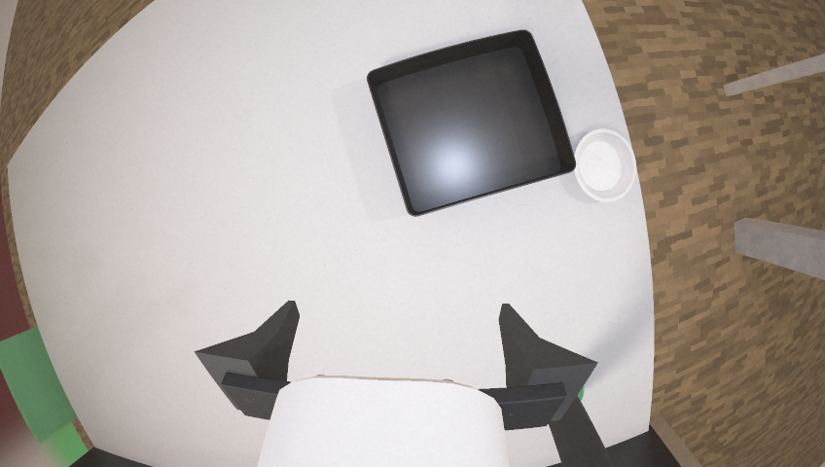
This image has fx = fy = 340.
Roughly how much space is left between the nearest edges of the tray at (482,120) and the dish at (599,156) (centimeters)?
1
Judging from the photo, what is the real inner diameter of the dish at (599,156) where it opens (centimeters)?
9
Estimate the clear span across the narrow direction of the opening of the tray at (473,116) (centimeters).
18
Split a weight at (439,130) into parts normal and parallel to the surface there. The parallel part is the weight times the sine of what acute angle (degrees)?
0
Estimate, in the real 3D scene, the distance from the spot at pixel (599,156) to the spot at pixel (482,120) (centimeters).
17
